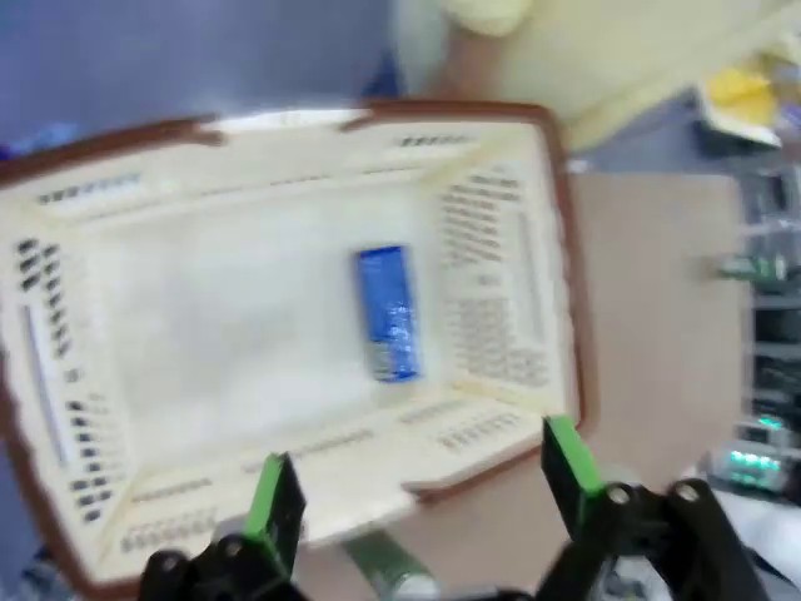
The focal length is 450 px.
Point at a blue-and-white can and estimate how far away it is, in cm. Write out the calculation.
Pixel: (388, 312)
Opposite edges: (378, 246), (398, 382)
Size in the image = sqrt((398 - 378)^2 + (382 - 246)^2) = 137 px
Actual size ≈ 14.0 cm
Distance = focal length * actual size / size in the image = 450 * 14.0 / 137 = 46.0 cm
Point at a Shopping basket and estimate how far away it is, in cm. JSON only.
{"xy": [563, 252], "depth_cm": 31.5}
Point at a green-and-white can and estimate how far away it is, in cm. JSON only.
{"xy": [388, 569], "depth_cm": 37.4}
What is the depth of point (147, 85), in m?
1.094
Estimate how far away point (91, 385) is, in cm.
30.3
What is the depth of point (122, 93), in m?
1.065
